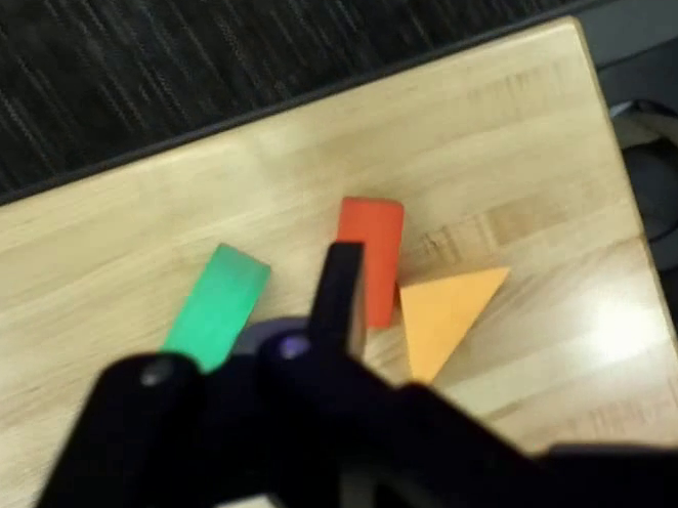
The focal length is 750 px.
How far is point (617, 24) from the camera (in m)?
1.56
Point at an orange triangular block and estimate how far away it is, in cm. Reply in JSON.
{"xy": [447, 316], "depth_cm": 47.2}
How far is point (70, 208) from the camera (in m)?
0.47
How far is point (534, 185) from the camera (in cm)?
51.5
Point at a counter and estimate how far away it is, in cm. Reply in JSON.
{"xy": [497, 102], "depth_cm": 50.8}
